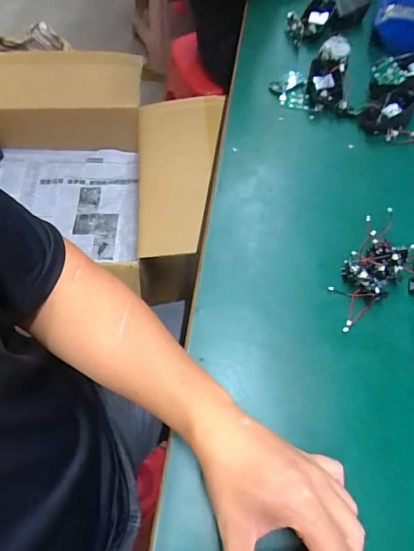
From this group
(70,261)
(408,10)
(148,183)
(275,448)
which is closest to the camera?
(275,448)

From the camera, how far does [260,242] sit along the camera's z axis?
46.5 cm

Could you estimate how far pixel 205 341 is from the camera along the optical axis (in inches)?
16.14

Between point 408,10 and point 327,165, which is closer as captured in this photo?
point 327,165

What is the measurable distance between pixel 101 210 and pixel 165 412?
54.7 centimetres

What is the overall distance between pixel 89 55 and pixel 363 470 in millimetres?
847

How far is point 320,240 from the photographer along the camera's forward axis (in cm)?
46.0

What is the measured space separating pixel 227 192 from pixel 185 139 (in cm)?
29.6

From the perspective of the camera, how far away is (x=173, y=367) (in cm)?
33.9

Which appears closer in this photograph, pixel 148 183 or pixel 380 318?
pixel 380 318

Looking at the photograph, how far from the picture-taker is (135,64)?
790 millimetres

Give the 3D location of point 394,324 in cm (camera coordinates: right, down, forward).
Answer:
(20.1, 5.2, 41.6)

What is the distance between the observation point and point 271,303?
17.14 inches

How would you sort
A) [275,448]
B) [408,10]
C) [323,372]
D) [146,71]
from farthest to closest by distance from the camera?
[146,71] > [408,10] > [323,372] > [275,448]

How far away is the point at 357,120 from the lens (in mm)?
539

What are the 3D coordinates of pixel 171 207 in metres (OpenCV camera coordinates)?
(-0.074, -0.143, 0.789)

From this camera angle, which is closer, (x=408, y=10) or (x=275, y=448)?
(x=275, y=448)

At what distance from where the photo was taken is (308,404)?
38.5 cm

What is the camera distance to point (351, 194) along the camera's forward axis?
48.9 centimetres

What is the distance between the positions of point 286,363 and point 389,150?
33.5 centimetres

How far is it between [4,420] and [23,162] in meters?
0.70

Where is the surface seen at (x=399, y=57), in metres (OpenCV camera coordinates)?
(0.281, -0.320, 0.562)

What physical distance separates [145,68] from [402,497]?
1.68 m
